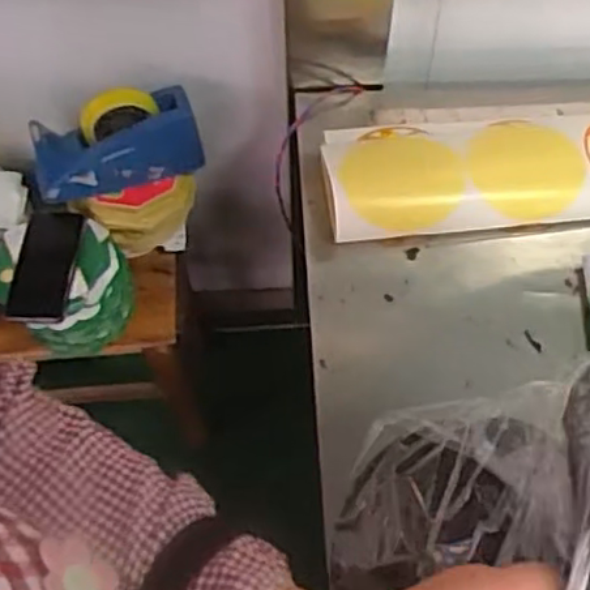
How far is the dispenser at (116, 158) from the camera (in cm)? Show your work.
Endpoints: (32, 174), (198, 128)
Real size ≈ 22.7 cm
Apparent size = √((198 − 32)² + (174 − 128)²) = 172 px
Focal length ≈ 820 px
Distance from the camera = focal length × real size ÷ apparent size = 820 × 22.7 ÷ 172 = 108.2 cm
